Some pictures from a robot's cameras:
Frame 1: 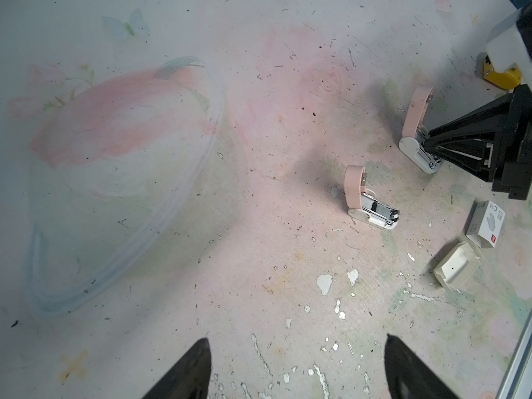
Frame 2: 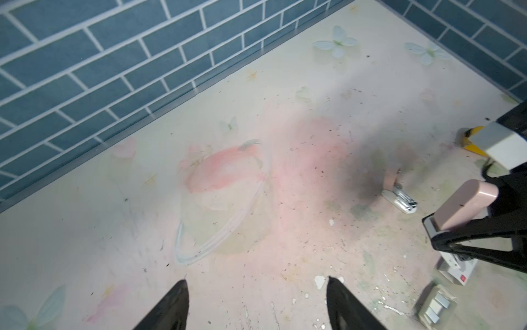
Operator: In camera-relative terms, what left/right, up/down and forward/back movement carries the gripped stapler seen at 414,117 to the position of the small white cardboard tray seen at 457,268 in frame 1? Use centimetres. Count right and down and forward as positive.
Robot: [6.7, 17.0, 2.2]
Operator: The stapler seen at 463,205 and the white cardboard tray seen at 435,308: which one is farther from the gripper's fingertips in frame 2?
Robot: white cardboard tray
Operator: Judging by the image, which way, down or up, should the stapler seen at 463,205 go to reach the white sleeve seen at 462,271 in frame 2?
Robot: down
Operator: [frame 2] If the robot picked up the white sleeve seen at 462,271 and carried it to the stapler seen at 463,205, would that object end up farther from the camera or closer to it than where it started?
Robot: closer
